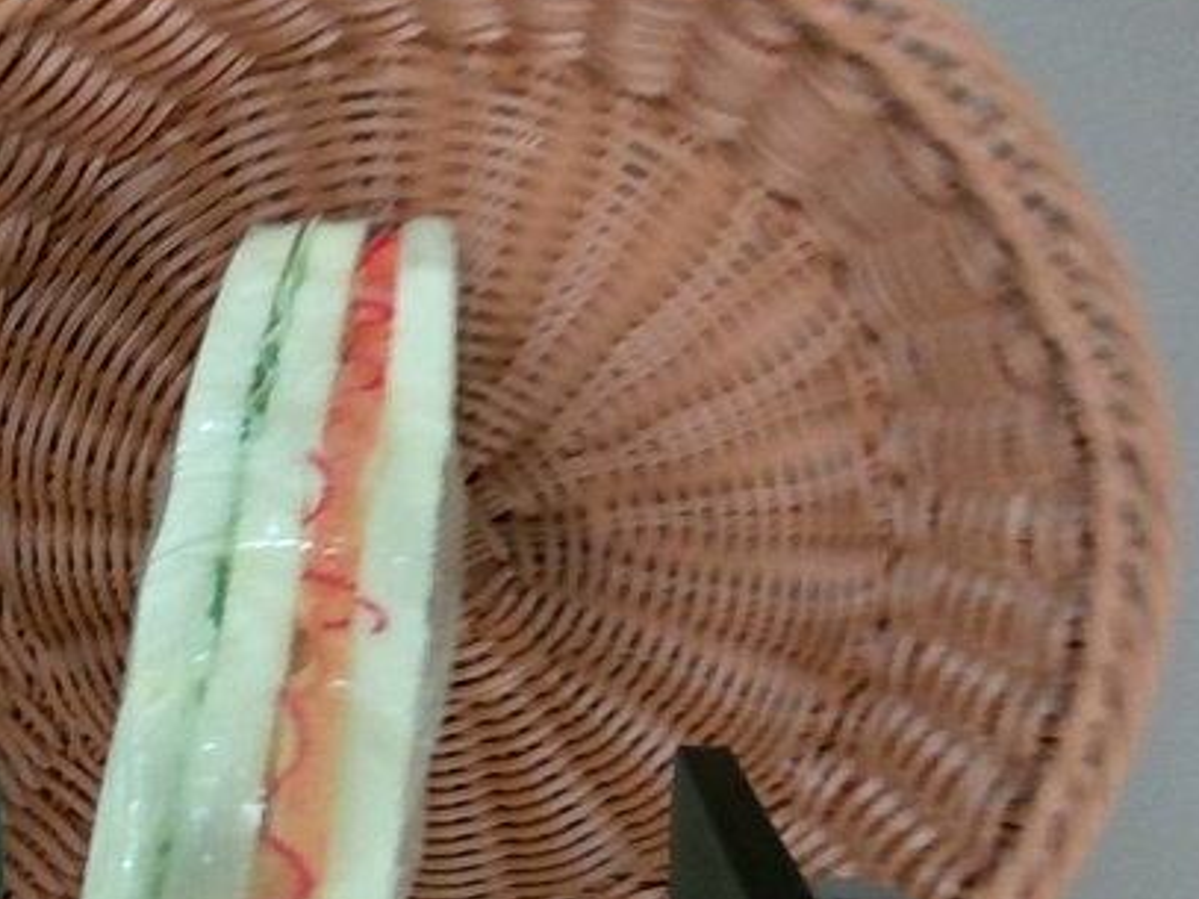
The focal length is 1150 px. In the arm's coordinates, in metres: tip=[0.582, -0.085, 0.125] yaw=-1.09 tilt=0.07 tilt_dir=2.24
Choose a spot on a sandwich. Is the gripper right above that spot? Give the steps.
Sandwich: pixel (281, 632)
Where the gripper would land: (363, 693)
Offset right in the picture ≈ -0.014 m
Offset up in the picture ≈ 0.008 m
Picture right, in the arm's axes = (cos(yaw), sin(yaw)) = (cos(-1.09), sin(-1.09)) = (0.462, -0.887)
Picture up, in the arm's axes = (-sin(yaw), cos(yaw)) = (0.887, 0.462)
Move = offset right * picture right + offset up * picture up = -0.014 * (0.462, -0.887) + 0.008 * (0.887, 0.462) = (0.001, 0.016) m
New position = tip + move = (0.582, -0.085) + (0.001, 0.016) = (0.583, -0.069) m
Length of the move = sqrt(0.001^2 + 0.016^2) = 0.016 m
Lined up (within 0.02 m)? 0.016 < 0.02, so yes
